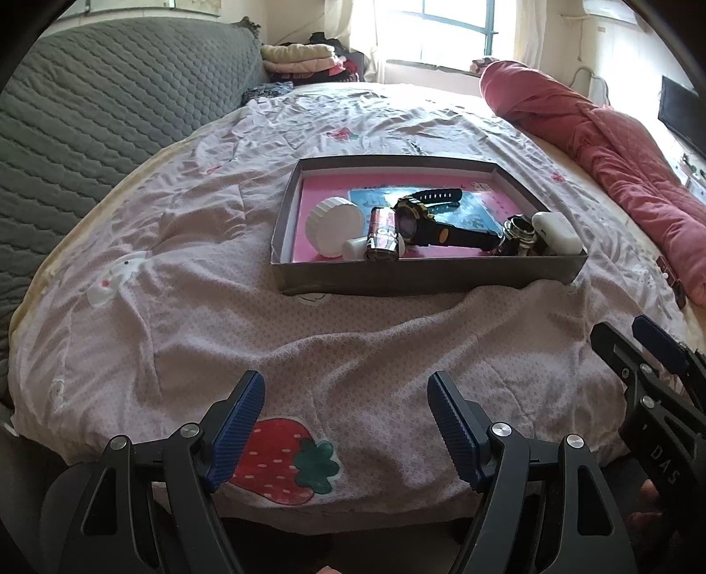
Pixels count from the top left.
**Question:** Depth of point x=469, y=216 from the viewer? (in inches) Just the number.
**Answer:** 11.1

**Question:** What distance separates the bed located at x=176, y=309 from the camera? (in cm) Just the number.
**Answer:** 20.0

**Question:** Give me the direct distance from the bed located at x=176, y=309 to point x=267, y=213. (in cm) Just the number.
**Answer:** 14.9

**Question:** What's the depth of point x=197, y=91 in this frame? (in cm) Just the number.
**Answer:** 66.9

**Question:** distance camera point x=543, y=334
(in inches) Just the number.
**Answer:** 7.2

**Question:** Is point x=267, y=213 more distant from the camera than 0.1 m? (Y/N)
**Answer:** Y.

